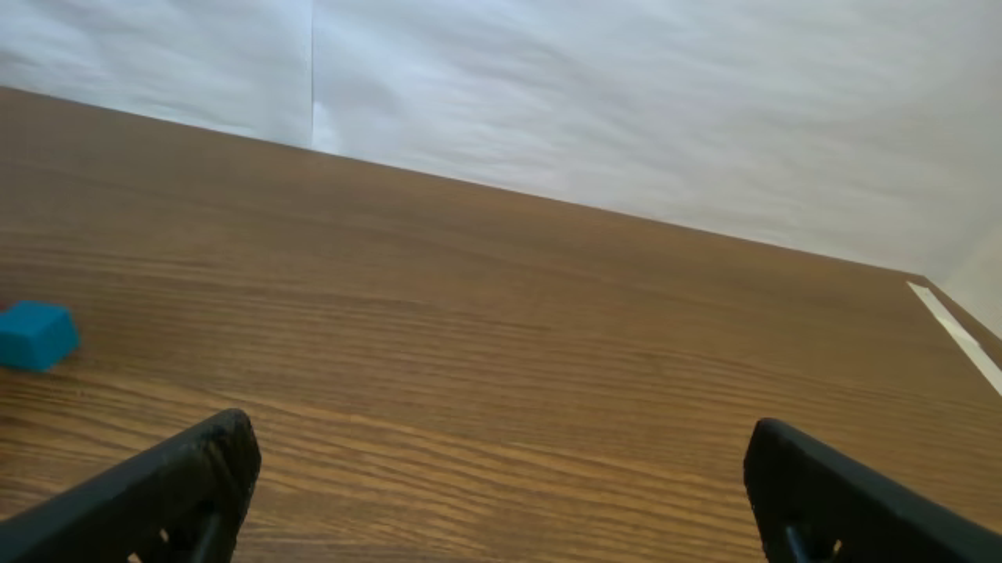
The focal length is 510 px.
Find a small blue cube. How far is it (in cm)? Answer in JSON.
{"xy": [33, 335], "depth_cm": 27.7}
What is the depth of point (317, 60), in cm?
55.8
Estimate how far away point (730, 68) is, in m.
0.536
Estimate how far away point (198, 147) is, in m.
0.559
